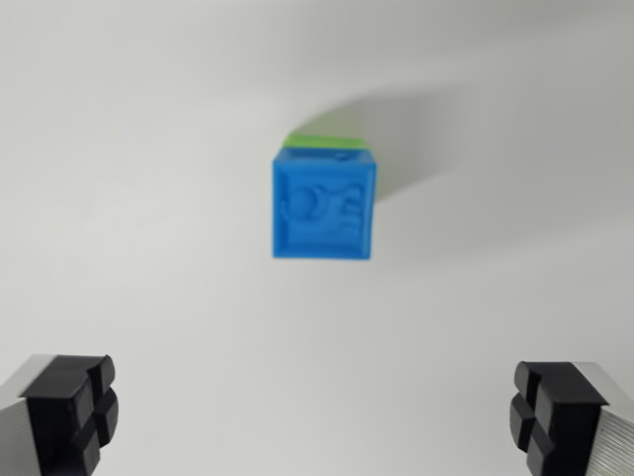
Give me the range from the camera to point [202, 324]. 39.6 centimetres.
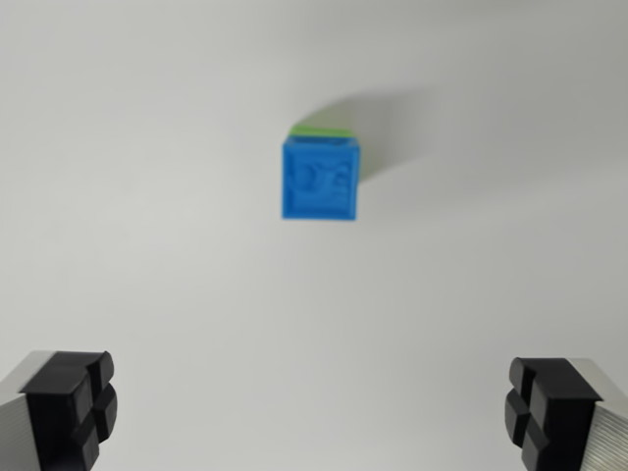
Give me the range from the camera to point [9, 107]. 43.3 centimetres.
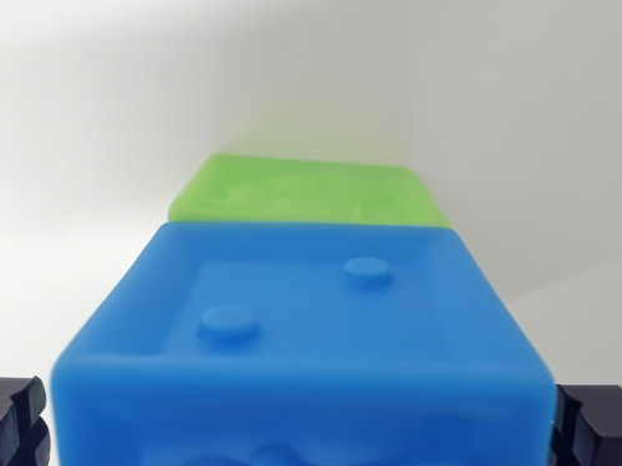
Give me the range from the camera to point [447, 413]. 7.1 centimetres.
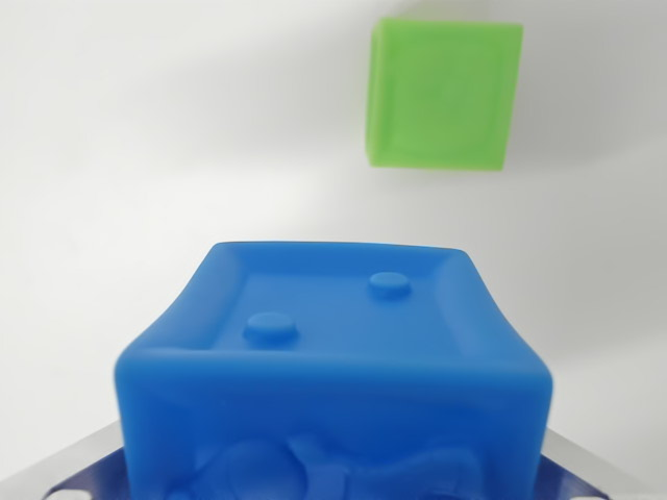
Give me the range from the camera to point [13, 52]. 24.8 centimetres.
